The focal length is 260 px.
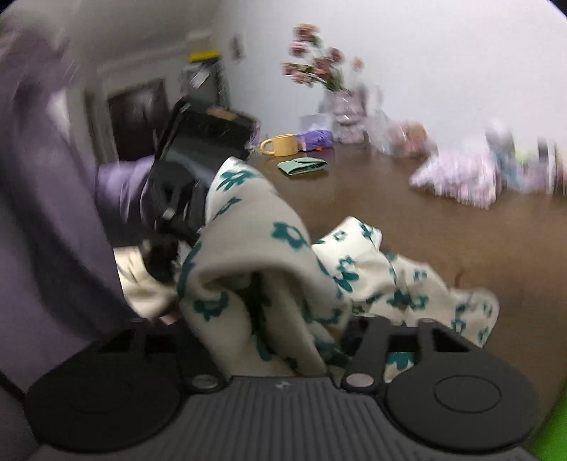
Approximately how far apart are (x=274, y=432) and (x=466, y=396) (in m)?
0.045

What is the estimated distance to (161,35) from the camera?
7.882ft

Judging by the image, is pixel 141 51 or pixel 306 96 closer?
pixel 306 96

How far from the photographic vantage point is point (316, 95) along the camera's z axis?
1.314m

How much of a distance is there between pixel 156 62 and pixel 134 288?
344.7 centimetres

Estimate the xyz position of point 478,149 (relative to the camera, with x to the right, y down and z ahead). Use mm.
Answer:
(576, -279, 607)

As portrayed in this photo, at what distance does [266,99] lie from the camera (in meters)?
1.901

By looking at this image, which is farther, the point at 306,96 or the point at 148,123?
the point at 148,123

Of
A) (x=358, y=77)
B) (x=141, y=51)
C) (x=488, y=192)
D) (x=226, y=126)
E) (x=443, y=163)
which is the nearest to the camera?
(x=226, y=126)

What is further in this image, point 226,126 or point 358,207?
point 358,207

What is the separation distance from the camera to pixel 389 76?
795mm

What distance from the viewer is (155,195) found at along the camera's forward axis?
198 millimetres

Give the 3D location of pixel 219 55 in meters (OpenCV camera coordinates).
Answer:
(-0.785, -2.178, 2.442)

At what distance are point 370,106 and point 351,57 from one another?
0.248 metres

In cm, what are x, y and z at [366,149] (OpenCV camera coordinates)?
(28.7, -33.5, 88.1)

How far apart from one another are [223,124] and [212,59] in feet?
10.546

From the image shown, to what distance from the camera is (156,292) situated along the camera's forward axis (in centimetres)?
69.7

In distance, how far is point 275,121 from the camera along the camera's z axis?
74.23 inches

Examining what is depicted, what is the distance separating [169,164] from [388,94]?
36.58 inches

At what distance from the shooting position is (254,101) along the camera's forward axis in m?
2.126

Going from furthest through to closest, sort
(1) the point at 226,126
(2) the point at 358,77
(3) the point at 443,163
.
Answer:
(2) the point at 358,77 > (3) the point at 443,163 > (1) the point at 226,126

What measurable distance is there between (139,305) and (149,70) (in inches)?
136.31

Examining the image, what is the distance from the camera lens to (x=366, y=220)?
0.374 m
